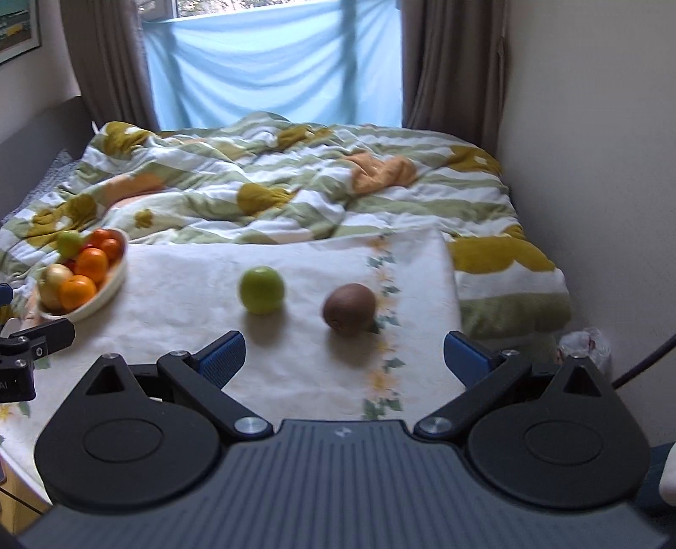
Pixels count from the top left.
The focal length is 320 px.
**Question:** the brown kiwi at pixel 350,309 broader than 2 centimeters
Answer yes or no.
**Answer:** Yes

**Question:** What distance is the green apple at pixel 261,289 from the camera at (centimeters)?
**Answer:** Around 31.7 centimeters

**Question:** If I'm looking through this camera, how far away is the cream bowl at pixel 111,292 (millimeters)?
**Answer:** Around 341 millimeters

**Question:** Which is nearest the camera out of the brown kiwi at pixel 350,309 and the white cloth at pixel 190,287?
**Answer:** The brown kiwi

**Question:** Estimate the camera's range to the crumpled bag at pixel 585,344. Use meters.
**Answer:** Around 0.528 meters

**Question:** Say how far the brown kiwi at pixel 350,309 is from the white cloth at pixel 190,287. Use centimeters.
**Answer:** Around 21.0 centimeters

